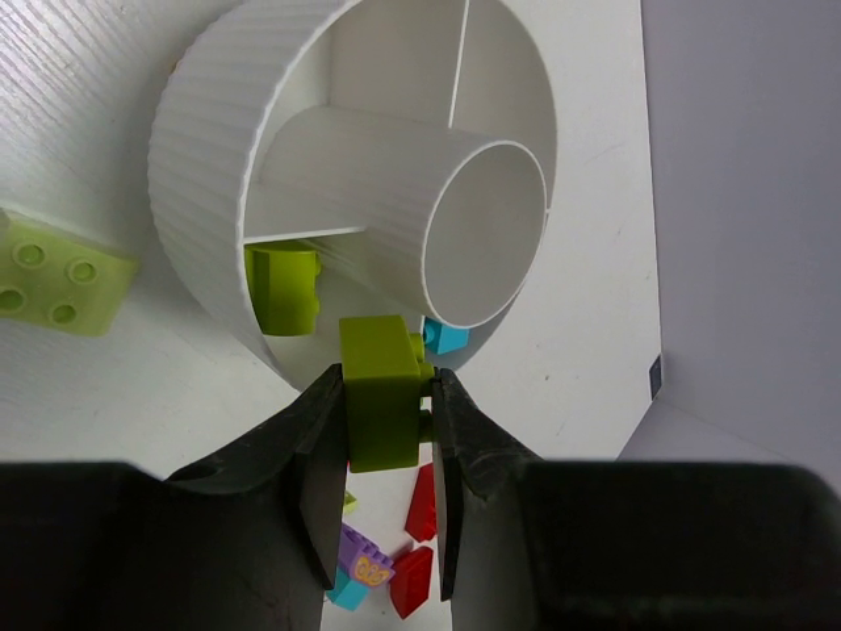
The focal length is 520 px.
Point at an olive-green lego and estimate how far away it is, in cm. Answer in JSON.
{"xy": [386, 375], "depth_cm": 13.2}
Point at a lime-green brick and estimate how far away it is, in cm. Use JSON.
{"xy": [66, 283], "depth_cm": 17.7}
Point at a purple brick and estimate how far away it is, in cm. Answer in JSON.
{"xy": [363, 561], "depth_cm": 35.1}
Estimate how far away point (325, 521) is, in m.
0.101
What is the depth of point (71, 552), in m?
0.033
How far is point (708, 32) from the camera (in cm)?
37.6
